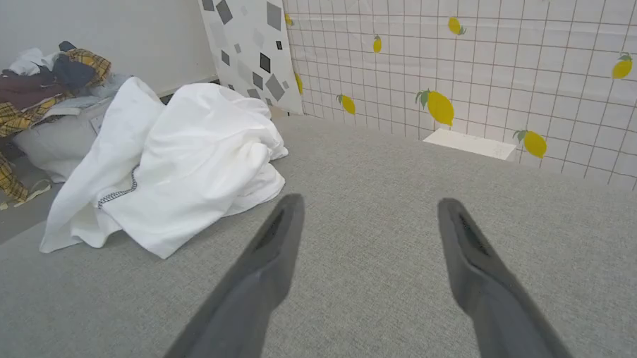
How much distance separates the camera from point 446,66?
33.8 inches

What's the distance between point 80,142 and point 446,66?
48.9 inches

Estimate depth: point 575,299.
8.0 inches

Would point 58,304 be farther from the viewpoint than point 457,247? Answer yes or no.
yes

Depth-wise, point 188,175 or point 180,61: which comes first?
point 188,175

